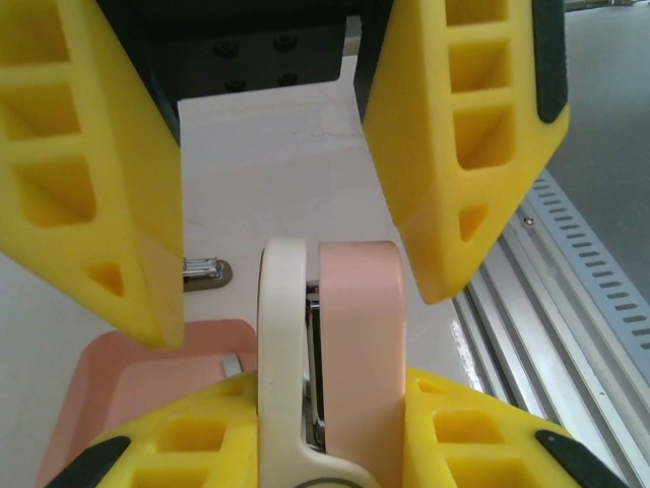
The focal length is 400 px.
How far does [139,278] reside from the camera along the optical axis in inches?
2.49

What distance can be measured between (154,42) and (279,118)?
44.0cm

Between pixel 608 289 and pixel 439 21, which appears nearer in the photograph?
pixel 439 21

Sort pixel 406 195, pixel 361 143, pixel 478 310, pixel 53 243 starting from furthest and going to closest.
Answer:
1. pixel 361 143
2. pixel 478 310
3. pixel 406 195
4. pixel 53 243

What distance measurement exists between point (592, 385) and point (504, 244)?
13.3 centimetres

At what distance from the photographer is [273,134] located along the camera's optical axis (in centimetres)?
50.2

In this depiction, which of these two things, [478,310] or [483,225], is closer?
[483,225]

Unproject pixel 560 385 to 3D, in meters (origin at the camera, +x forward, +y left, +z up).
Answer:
(0.281, -0.167, -0.101)

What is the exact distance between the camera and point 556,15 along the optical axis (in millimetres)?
67

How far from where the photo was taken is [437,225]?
6.9 cm

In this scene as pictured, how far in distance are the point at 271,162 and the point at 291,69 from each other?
0.356 m

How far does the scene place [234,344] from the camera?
309 millimetres

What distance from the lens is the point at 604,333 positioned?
0.301 meters

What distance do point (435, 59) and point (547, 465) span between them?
2.53 inches

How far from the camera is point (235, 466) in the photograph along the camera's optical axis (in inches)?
2.38

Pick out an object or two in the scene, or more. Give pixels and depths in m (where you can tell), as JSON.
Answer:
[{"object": "stapler", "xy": [355, 336], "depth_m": 0.072}, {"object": "pink tray", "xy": [152, 356]}]

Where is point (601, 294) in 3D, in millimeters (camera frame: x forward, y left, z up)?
(323, -226, -42)

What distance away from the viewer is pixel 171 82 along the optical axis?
113mm
